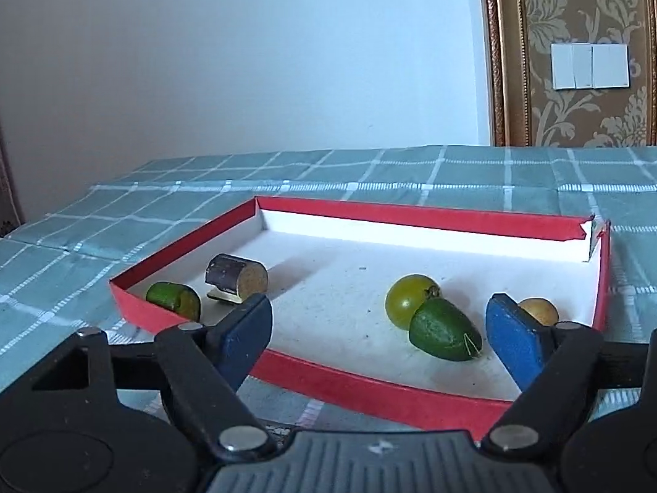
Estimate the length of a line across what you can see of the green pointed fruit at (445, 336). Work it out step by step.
Real span ≈ 2.8 cm
Edges: (435, 356), (459, 310)
Span in the image = √((459 - 435)² + (356 - 310)²) = 52 px
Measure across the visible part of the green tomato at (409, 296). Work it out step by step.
Real span ≈ 3.4 cm
Edges: (389, 318), (428, 277)
Span in the image = √((428 - 389)² + (318 - 277)²) = 57 px
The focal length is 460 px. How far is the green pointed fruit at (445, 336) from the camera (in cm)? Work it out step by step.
Depth = focal length × real span / span in the image = 460 × 2.8 / 52 = 24.8 cm
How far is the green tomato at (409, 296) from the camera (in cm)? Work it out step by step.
Depth = focal length × real span / span in the image = 460 × 3.4 / 57 = 27.4 cm
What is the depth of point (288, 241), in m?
0.41
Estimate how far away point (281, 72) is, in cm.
90.0
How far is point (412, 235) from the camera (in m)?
0.37
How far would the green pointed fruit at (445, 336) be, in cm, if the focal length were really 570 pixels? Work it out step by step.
Depth = focal length × real span / span in the image = 570 × 2.8 / 52 = 30.7 cm
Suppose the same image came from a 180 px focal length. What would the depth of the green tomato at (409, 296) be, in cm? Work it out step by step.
Depth = focal length × real span / span in the image = 180 × 3.4 / 57 = 10.7 cm
